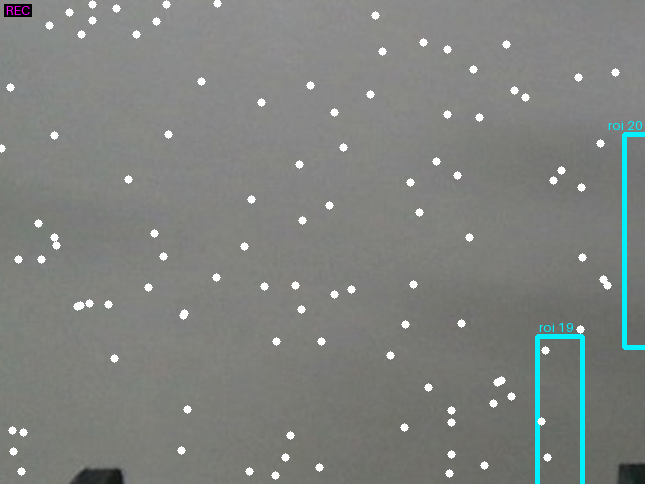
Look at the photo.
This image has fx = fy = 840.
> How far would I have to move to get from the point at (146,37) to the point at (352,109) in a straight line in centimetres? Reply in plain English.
I get 11.1 cm.
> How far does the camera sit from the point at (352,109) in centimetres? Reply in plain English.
43.0 cm, roughly.
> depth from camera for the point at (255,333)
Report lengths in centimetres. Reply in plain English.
It's 47.9 cm away.
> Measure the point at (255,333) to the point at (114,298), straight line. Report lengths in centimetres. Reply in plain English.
I get 8.1 cm.
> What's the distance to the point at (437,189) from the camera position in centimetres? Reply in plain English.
Roughly 43.6 cm from the viewpoint.
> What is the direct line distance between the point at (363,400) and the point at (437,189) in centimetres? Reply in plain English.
The distance is about 13.0 cm.
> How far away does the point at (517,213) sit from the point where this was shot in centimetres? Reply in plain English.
Around 43.2 cm.
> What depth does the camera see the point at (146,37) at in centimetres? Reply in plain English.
Looks like 43.7 cm.
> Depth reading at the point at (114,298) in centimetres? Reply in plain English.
Maybe 48.7 cm.
